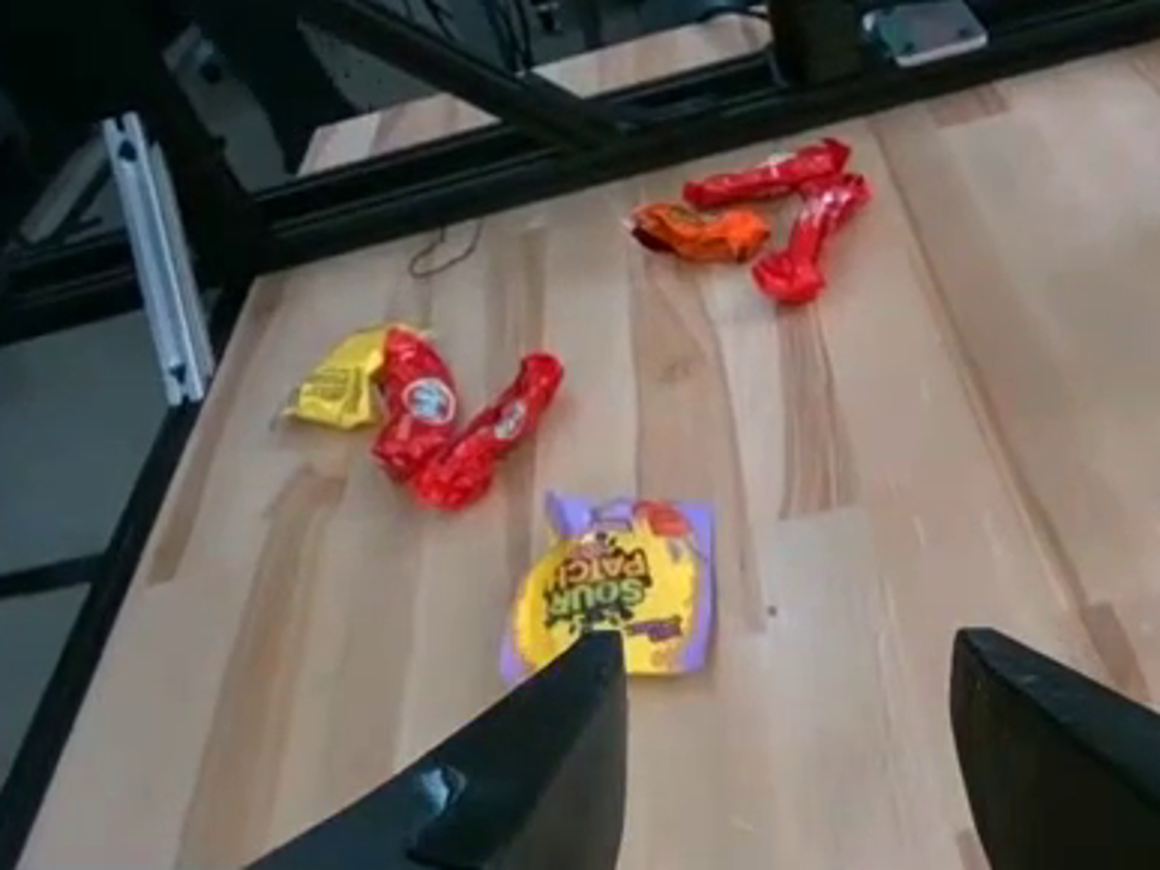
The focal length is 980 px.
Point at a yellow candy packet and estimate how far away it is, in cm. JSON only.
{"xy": [624, 577], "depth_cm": 34.4}
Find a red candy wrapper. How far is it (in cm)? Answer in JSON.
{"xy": [792, 280], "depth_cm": 44.2}
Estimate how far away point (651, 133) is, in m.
0.548
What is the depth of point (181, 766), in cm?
35.2
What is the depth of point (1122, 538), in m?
0.324
